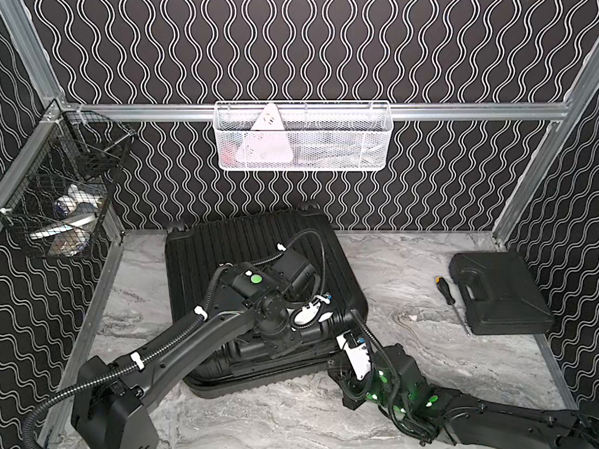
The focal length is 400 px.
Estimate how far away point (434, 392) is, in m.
0.68
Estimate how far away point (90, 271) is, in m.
1.13
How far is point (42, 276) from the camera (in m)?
0.90
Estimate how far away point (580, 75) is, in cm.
89.2
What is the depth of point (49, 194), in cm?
93.8
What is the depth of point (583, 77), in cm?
88.6
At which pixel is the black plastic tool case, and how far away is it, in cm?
(499, 292), 102.0 cm
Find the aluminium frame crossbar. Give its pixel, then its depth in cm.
(71, 110), 92.8 cm
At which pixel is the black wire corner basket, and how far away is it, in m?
(55, 203), 0.856 m
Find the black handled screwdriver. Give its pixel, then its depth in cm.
(443, 286), 107.7 cm
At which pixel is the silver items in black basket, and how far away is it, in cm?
(75, 212), 87.3 cm
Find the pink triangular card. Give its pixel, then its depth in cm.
(267, 142), 88.5 cm
